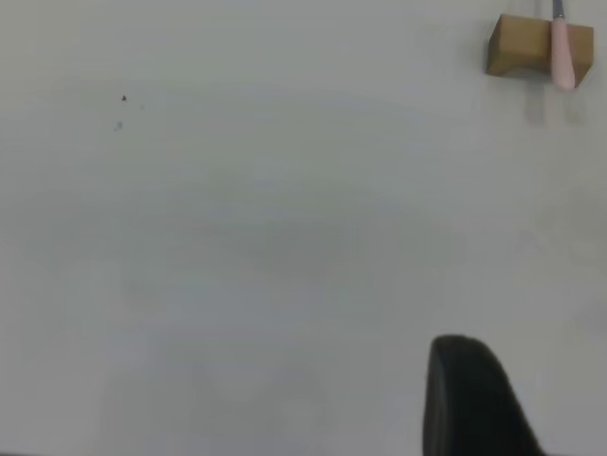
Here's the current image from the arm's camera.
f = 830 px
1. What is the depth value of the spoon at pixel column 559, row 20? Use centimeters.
About 53.3 cm.
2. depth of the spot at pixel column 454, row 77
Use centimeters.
It's about 56.0 cm away.
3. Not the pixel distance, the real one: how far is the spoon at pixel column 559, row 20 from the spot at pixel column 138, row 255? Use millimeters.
Estimated: 302 mm.
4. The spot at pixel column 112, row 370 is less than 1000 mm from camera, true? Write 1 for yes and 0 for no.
1
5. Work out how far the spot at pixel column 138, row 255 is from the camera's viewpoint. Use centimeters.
Maybe 49.3 cm.
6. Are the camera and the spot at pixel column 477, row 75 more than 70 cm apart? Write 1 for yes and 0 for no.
0
